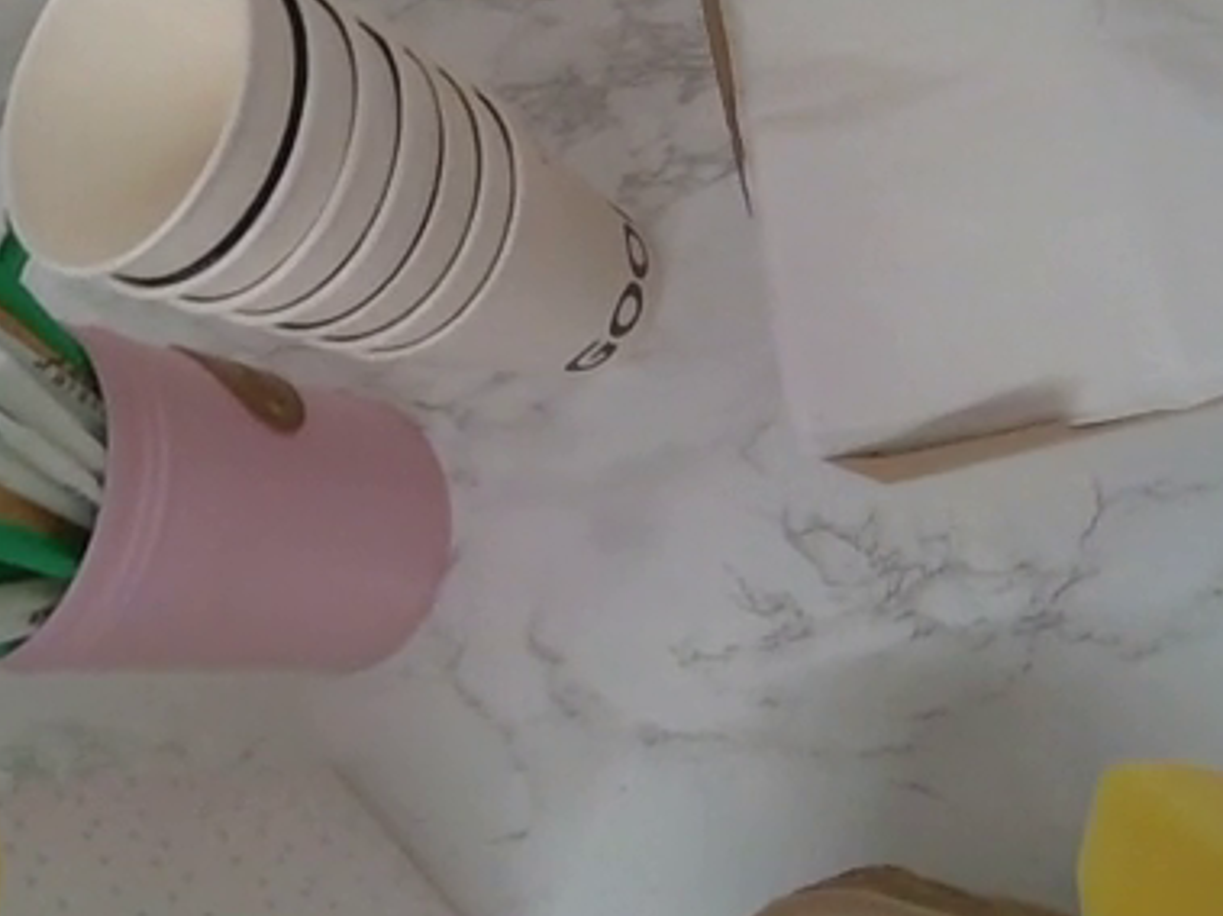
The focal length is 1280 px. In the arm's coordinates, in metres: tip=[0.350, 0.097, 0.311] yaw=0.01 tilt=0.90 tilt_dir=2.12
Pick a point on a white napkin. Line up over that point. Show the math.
White napkin: at (1143, 11)
Spot straight below the gripper: (1155, 737)
Gap right in the picture ≈ 0.027 m
Gap up in the picture ≈ 0.181 m
Picture right, in the arm's axes = (cos(yaw), sin(yaw)) = (cos(0.01), sin(0.01)) = (1.000, 0.010)
Picture up, in the arm's axes = (-sin(yaw), cos(yaw)) = (-0.010, 1.000)
Move = gap right × picture right + gap up × picture up = 0.027 × (1.000, 0.010) + 0.181 × (-0.010, 1.000) = (0.025, 0.181) m
Target = tip + move = (0.350, 0.097) + (0.025, 0.181) = (0.375, 0.278) m
Distance to move = √(0.025² + 0.181²) = 0.183 m
Lined up to begin with (within 0.02 m)? 0.183 ≥ 0.02, so no
